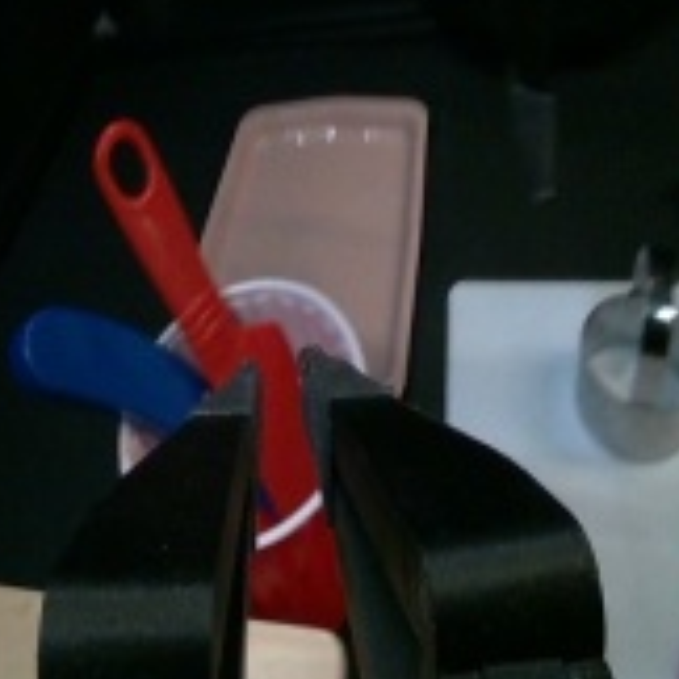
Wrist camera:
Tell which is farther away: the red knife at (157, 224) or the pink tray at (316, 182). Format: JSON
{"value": "pink tray"}
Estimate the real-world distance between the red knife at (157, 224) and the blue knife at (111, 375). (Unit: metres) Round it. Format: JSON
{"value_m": 0.05}
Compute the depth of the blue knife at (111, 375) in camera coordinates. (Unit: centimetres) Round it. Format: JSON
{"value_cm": 23}
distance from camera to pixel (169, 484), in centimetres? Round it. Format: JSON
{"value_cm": 9}
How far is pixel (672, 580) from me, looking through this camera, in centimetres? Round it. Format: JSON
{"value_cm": 30}
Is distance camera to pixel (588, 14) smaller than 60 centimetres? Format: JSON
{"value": true}
